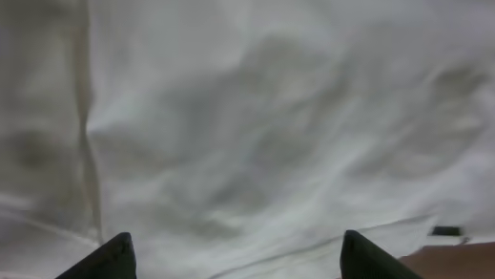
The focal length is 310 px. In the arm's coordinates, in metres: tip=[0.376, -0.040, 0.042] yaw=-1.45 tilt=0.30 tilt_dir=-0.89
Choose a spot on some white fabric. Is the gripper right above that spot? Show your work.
White fabric: at (232, 110)
Going straight down, the gripper lands at: (209, 177)
Error right in the picture ≈ 0.011 m
Error up in the picture ≈ 0.031 m
Picture right, in the arm's axes = (cos(yaw), sin(yaw)) = (cos(-1.45), sin(-1.45)) = (0.121, -0.993)
Picture up, in the arm's axes = (-sin(yaw), cos(yaw)) = (0.993, 0.121)
Move = error right * picture right + error up * picture up = 0.011 * (0.121, -0.993) + 0.031 * (0.993, 0.121) = (0.032, -0.007) m
Goal = tip + move = (0.376, -0.040) + (0.032, -0.007) = (0.408, -0.047) m
Distance to move = sqrt(0.032^2 + (-0.007)^2) = 0.033 m
Lined up (within 0.02 m)? 0.033 >= 0.02, so no
